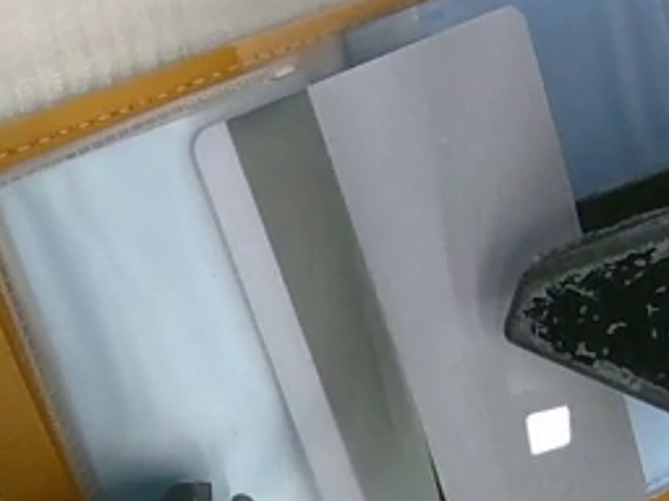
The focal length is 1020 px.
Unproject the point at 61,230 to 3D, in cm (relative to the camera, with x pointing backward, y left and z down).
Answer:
(-14.1, 3.8, -0.3)

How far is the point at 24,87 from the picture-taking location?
139mm

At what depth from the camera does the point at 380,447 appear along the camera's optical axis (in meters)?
0.161

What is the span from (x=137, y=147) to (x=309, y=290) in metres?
0.034

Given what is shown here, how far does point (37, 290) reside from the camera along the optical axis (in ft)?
0.458

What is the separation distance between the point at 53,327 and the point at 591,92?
9.8cm

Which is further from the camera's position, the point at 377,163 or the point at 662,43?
the point at 662,43

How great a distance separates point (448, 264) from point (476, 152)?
0.018 meters

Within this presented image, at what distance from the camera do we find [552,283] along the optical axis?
0.491ft

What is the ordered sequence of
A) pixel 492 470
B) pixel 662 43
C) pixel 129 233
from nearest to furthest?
pixel 129 233, pixel 492 470, pixel 662 43

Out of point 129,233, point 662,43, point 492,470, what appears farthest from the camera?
point 662,43

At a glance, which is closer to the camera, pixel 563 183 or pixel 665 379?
pixel 665 379

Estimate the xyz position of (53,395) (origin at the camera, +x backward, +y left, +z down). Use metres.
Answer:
(-0.140, 0.040, 0.020)

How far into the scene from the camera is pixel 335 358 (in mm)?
158

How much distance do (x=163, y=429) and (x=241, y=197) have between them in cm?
3.7

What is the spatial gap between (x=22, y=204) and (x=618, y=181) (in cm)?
10.1

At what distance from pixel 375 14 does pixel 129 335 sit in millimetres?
64

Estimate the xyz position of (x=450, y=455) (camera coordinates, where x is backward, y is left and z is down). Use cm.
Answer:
(-16.4, -1.8, 3.3)

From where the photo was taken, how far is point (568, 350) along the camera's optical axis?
15.2cm

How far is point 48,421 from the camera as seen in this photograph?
0.140 metres

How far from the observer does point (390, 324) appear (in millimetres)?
159

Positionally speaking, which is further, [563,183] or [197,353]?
[563,183]

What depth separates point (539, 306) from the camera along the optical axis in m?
0.152
